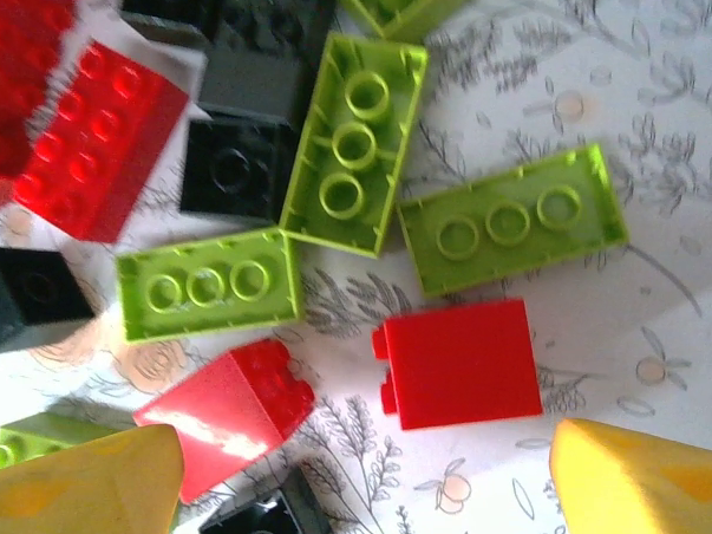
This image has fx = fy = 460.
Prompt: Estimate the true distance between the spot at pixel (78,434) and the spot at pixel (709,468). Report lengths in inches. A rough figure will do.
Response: 7

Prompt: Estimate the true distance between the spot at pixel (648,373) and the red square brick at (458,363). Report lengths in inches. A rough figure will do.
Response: 3

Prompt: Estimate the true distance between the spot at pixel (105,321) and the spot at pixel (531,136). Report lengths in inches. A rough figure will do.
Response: 7

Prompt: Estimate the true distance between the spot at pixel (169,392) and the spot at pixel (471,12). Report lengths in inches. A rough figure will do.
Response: 6

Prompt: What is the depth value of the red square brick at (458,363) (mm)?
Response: 124

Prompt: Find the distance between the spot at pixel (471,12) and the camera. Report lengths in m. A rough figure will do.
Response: 0.16

